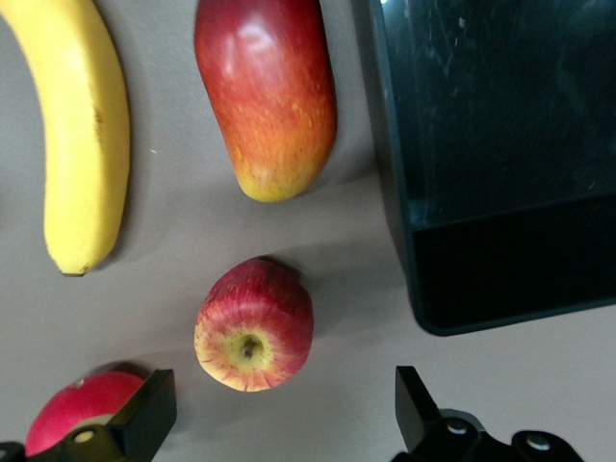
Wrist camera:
Question: Find the box and give the pixel. Format: JSON
Answer: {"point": [500, 143]}

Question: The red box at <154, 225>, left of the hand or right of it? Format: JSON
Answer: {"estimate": null}

Question: Find an apple and give the pixel. Format: JSON
Answer: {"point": [254, 325]}

